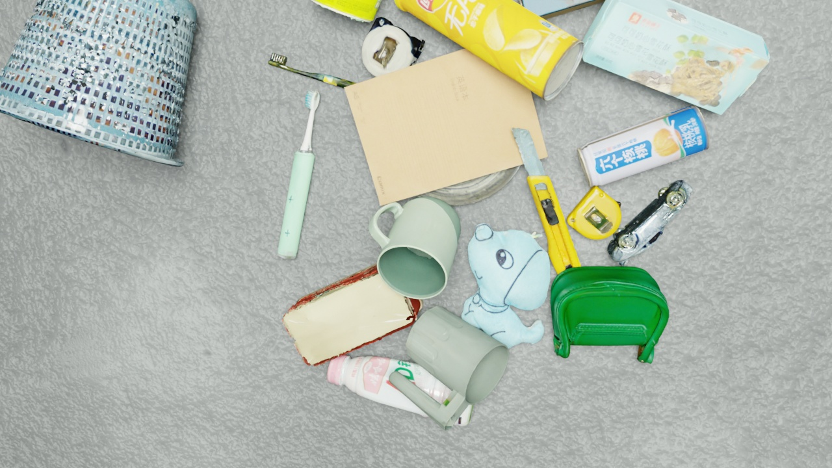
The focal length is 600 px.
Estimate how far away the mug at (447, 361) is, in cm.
73.5
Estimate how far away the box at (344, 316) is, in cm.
77.7
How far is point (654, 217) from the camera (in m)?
0.681
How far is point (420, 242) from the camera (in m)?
0.673
